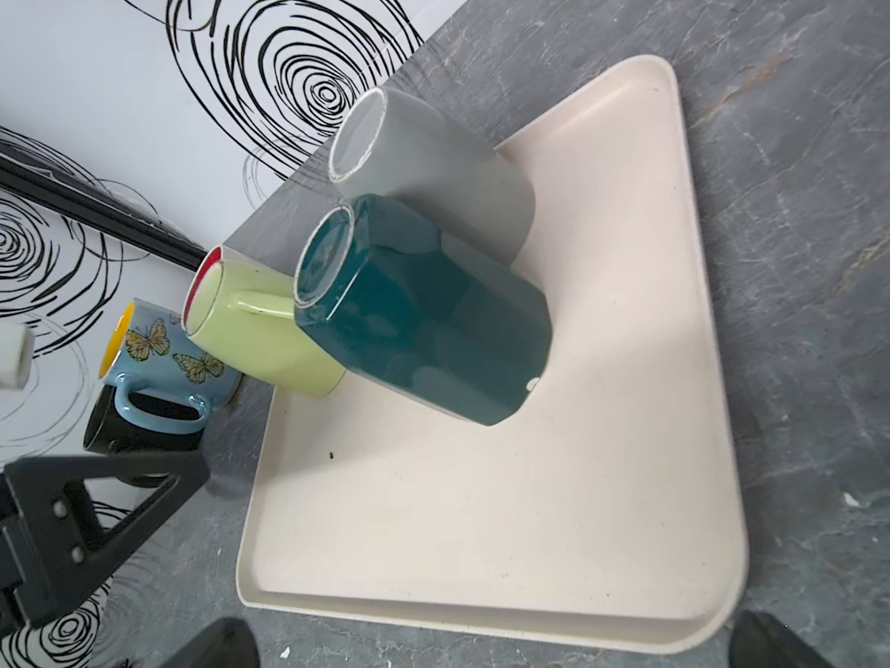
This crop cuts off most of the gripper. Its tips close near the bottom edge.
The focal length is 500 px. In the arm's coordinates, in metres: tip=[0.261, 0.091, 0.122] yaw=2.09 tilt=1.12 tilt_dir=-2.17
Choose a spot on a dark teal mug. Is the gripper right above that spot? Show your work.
Dark teal mug: pixel (425, 316)
Where the gripper would land: (702, 640)
Gap right in the picture ≈ -0.075 m
Gap up in the picture ≈ 0.117 m
Picture right, in the arm's axes = (cos(yaw), sin(yaw)) = (cos(2.09), sin(2.09)) = (-0.496, 0.868)
Picture up, in the arm's axes = (-sin(yaw), cos(yaw)) = (-0.868, -0.496)
Move = gap right × picture right + gap up × picture up = -0.075 × (-0.496, 0.868) + 0.117 × (-0.868, -0.496) = (-0.064, -0.123) m
Goal = tip + move = (0.261, 0.091) + (-0.064, -0.123) = (0.197, -0.032) m
Length of the move = √((-0.064)² + (-0.123)²) = 0.139 m
Lined up (within 0.02 m)? 0.139 ≥ 0.02, so no
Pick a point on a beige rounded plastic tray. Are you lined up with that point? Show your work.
Beige rounded plastic tray: pixel (558, 526)
Where the gripper would land: (702, 640)
Gap right in the picture ≈ -0.061 m
Gap up in the picture ≈ 0.042 m
Picture right, in the arm's axes = (cos(yaw), sin(yaw)) = (cos(2.09), sin(2.09)) = (-0.496, 0.868)
Picture up, in the arm's axes = (-sin(yaw), cos(yaw)) = (-0.868, -0.496)
Move = gap right × picture right + gap up × picture up = -0.061 × (-0.496, 0.868) + 0.042 × (-0.868, -0.496) = (-0.006, -0.074) m
Goal = tip + move = (0.261, 0.091) + (-0.006, -0.074) = (0.255, 0.017) m
Length of the move = √((-0.006)² + (-0.074)²) = 0.074 m
Lined up (within 0.02 m)? 0.074 ≥ 0.02, so no
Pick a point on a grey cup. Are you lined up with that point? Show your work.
Grey cup: pixel (405, 152)
Where the gripper would land: (702, 640)
Gap right in the picture ≈ -0.079 m
Gap up in the picture ≈ 0.201 m
Picture right, in the arm's axes = (cos(yaw), sin(yaw)) = (cos(2.09), sin(2.09)) = (-0.496, 0.868)
Picture up, in the arm's axes = (-sin(yaw), cos(yaw)) = (-0.868, -0.496)
Move = gap right × picture right + gap up × picture up = -0.079 × (-0.496, 0.868) + 0.201 × (-0.868, -0.496) = (-0.135, -0.168) m
Goal = tip + move = (0.261, 0.091) + (-0.135, -0.168) = (0.126, -0.077) m
Length of the move = √((-0.135)² + (-0.168)²) = 0.216 m
Lined up (within 0.02 m)? 0.216 ≥ 0.02, so no
